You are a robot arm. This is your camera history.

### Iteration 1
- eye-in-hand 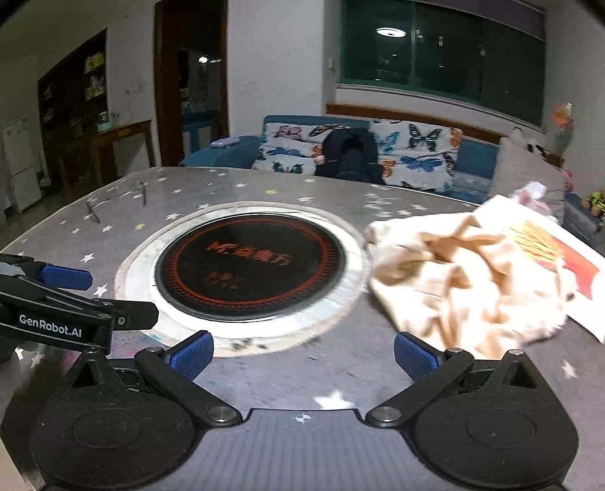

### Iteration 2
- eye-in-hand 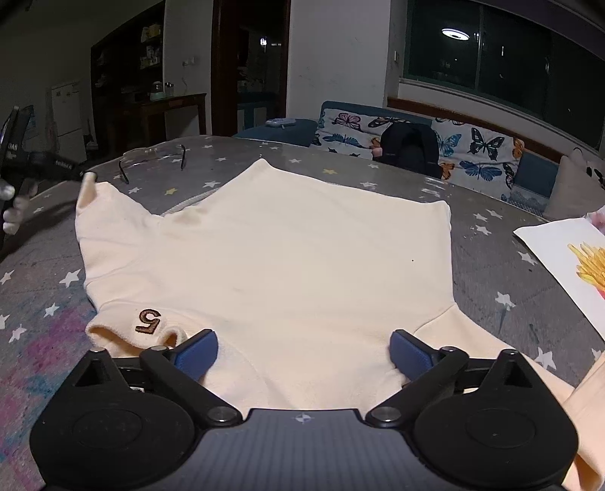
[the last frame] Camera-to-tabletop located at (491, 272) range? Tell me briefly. Close to 0.23 m.

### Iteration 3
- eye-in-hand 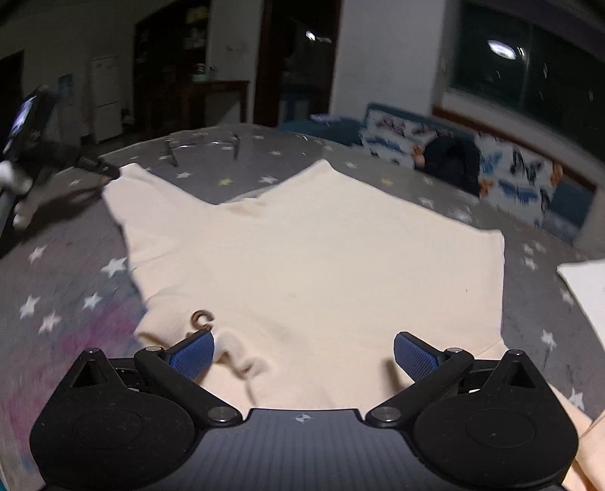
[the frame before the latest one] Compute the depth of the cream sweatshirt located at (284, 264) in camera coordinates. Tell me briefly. It's 0.23 m away.
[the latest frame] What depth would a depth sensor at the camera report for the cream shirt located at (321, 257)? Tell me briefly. It's 0.24 m away.
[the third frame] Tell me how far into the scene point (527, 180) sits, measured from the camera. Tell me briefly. 1.16 m, roughly.
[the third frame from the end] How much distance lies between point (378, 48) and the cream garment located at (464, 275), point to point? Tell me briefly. roughly 2.64 m
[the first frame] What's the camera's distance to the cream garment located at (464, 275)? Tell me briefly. Somewhere near 0.21 m.
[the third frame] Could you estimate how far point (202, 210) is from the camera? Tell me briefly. It's about 0.28 m away.
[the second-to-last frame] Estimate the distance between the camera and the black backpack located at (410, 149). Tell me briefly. Roughly 1.24 m from the viewpoint.
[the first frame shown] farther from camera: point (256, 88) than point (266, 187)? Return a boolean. true
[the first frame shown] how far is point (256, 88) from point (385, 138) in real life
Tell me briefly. The distance is about 1.06 m.
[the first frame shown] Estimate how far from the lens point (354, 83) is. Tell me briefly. Estimated at 2.16 m.
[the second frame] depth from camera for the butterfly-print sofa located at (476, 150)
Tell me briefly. I'd estimate 1.29 m.
